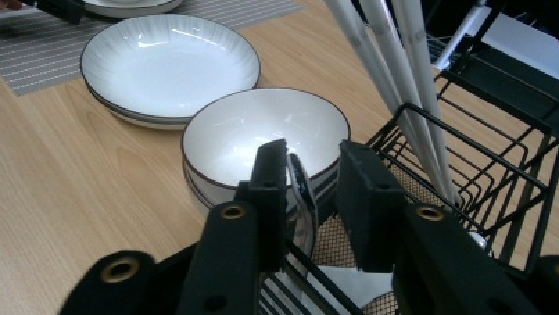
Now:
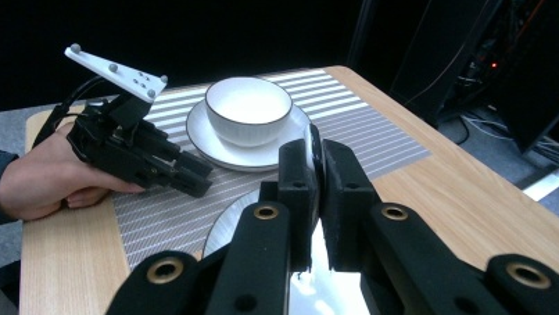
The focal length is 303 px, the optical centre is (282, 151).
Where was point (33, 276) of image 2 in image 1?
out of view
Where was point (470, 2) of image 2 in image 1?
out of view
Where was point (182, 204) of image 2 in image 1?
[62, 46]
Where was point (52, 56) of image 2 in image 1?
out of view
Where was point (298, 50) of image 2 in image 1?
out of view
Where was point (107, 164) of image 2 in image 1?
out of view
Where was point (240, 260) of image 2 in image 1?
on the gripper
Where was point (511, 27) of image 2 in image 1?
out of view
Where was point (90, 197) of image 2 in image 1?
out of view
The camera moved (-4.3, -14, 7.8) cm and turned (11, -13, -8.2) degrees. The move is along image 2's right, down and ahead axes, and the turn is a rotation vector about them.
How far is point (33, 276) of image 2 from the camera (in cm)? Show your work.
In image 1: out of view, so can't triangulate
Estimated depth ≈ 26.7 cm
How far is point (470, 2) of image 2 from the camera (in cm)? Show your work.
In image 1: out of view, so can't triangulate
Estimated depth ≈ 117.9 cm
